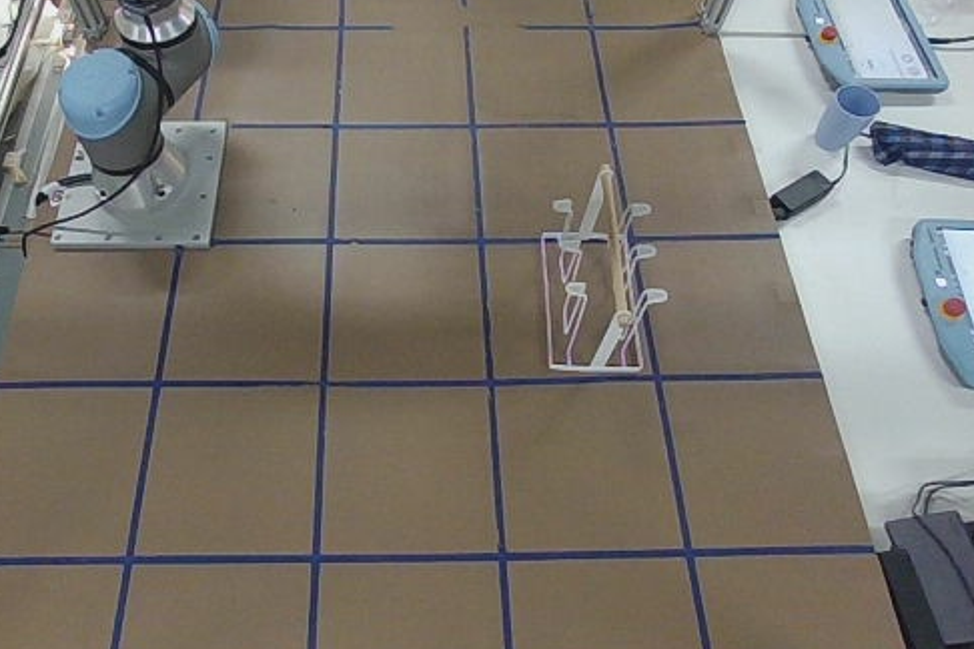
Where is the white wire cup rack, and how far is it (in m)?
(596, 303), 1.118 m
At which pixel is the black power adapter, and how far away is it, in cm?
(810, 187), 129.9 cm
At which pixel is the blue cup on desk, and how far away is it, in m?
(852, 107), 1.308 m
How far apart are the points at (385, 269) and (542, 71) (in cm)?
50.9
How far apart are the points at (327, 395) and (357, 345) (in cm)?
8.8
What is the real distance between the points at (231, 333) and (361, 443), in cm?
26.1
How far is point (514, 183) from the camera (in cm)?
123.6
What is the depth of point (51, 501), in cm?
98.1
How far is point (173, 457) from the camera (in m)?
1.010
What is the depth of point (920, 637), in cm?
88.9
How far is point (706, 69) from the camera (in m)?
1.357
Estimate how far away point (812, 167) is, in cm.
134.3
